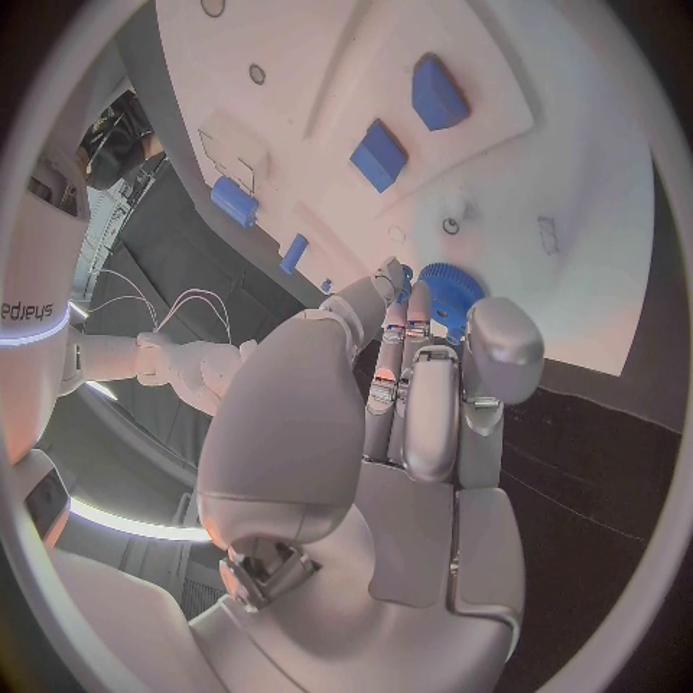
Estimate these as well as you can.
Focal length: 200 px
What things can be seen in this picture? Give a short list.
Robot hand, white table, blue parts, thin wires, robot body
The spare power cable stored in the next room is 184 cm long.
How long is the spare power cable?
184 cm
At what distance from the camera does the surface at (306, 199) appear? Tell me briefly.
The camera is 16.1 cm from the surface at (306, 199).
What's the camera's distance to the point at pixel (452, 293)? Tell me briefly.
The point at pixel (452, 293) sits about 12.8 cm away.
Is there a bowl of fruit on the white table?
No, there is no bowl of fruit on the table.
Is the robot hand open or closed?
The hand is partly closed, with some fingers bent and others reaching forward.
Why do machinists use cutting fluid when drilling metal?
It cools and lubricates the cut, which helps the drill bit last longer.
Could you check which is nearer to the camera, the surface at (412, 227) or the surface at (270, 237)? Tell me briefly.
The surface at (412, 227) is in front.
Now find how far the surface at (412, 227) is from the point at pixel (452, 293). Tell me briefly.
Somewhere around 4.7 cm.
